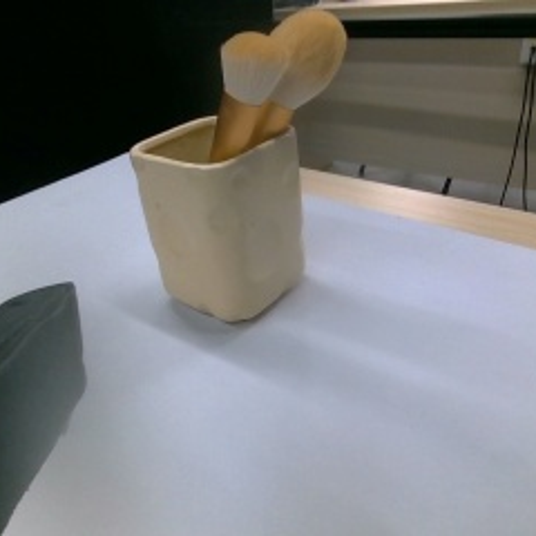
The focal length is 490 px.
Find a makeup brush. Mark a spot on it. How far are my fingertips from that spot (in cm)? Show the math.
Where the fingertips would meet: at (307, 295), depth: about 11.2 cm
Makeup brush: at (255, 59), depth: about 22.3 cm
Forward = object depth - fingertip depth = 22.3 - 11.2 = 11.1 cm
Right of the fingertips: about -1.5 cm
Down from the fingertips: about -10.2 cm
Distance = sqrt(forward^2 + right^2 + down^2) = sqrt(11.1^2 + (-1.5)^2 + (-10.2)^2) = 15.1 cm
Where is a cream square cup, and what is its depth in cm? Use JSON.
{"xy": [222, 208], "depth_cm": 26.1}
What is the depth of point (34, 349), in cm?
7.3
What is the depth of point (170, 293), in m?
0.33
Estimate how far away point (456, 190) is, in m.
1.48
